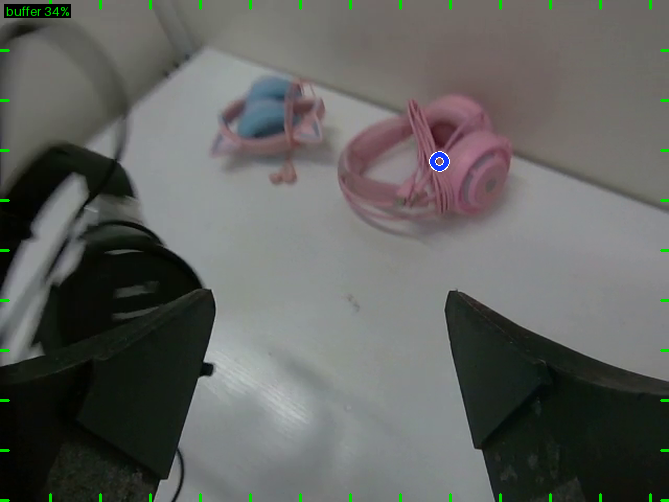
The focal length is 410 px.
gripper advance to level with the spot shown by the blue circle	0.314 m
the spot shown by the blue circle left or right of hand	right
